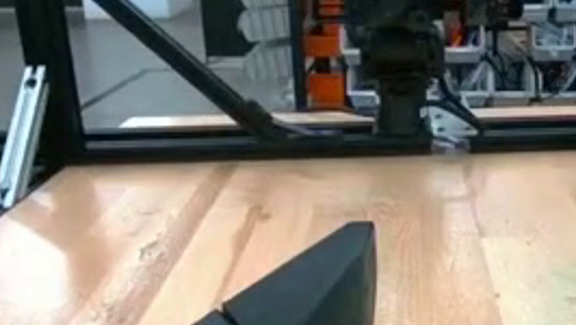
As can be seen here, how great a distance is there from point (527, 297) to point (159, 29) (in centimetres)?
47.5

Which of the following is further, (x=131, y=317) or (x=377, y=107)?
(x=377, y=107)

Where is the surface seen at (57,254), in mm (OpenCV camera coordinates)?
(-172, 70, 600)

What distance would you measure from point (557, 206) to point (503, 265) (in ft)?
0.39

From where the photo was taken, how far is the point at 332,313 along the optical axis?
8.2cm

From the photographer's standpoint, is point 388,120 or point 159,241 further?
point 388,120

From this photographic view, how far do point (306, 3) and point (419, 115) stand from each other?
2.11 m

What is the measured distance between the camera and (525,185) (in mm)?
643

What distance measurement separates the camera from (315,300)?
80 millimetres

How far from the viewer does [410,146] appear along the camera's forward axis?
0.75 meters

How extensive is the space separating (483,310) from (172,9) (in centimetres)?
478.5

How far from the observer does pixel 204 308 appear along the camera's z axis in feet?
1.63

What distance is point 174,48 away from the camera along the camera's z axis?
0.76 metres

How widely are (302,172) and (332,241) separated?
633 mm

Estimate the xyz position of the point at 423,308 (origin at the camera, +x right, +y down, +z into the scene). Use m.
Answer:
(0.090, 0.097, 0.460)

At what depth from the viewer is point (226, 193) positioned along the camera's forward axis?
692 millimetres

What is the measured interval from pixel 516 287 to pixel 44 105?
0.53 metres

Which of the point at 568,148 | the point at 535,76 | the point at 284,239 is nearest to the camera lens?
the point at 284,239

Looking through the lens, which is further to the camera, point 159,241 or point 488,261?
point 159,241

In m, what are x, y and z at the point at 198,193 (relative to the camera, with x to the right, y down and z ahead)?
(-0.079, 0.029, 0.699)

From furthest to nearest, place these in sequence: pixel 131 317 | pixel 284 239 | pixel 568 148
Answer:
1. pixel 568 148
2. pixel 284 239
3. pixel 131 317

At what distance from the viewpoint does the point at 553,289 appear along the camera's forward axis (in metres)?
0.46

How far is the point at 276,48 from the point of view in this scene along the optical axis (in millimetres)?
2959
